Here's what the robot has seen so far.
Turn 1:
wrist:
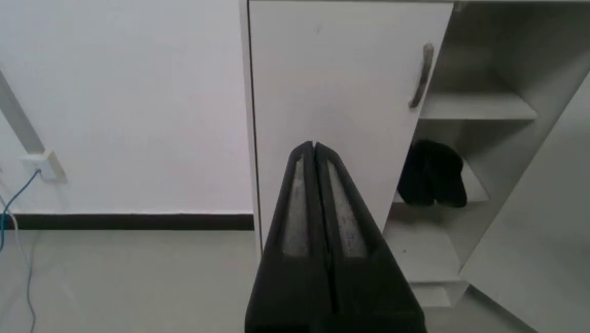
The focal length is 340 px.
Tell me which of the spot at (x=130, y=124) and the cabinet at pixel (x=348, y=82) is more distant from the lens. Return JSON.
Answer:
{"answer": "spot at (x=130, y=124)"}
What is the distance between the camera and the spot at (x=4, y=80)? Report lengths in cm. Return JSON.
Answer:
{"answer_cm": 77.1}
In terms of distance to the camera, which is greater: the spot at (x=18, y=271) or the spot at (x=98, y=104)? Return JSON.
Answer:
{"answer": "spot at (x=18, y=271)"}
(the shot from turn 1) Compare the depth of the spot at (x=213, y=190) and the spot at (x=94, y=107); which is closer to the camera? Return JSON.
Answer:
{"answer": "spot at (x=94, y=107)"}
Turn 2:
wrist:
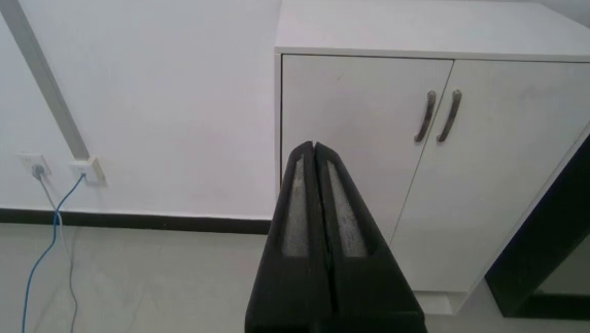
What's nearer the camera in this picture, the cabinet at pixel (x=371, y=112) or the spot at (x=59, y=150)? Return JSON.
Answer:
{"answer": "cabinet at pixel (x=371, y=112)"}
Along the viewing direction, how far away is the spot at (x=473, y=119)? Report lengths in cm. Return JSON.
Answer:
{"answer_cm": 58.0}
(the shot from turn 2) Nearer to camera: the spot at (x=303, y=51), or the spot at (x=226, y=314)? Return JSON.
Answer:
{"answer": "spot at (x=303, y=51)"}
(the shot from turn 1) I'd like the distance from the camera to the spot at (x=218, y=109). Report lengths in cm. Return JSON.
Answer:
{"answer_cm": 85.1}
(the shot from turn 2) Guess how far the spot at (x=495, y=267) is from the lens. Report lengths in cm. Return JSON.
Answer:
{"answer_cm": 107.0}
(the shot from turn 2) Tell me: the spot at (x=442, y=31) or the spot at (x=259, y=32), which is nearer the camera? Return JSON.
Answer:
{"answer": "spot at (x=442, y=31)"}
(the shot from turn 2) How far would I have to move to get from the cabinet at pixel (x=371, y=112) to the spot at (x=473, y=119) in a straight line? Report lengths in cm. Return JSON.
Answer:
{"answer_cm": 17.5}
